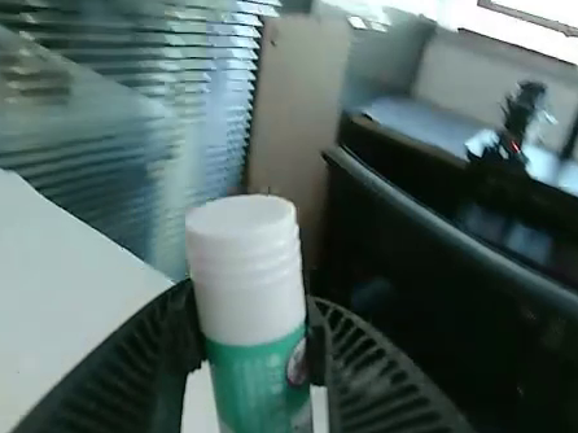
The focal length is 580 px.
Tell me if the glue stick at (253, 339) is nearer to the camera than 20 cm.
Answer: yep
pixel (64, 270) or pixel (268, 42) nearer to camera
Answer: pixel (64, 270)
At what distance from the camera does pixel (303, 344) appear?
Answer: 12.5 cm
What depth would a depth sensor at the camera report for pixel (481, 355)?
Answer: 73.6 cm
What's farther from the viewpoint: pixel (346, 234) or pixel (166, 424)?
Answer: pixel (346, 234)
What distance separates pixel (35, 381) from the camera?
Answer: 50.4 cm
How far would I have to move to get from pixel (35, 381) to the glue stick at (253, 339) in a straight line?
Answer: 45.5 cm
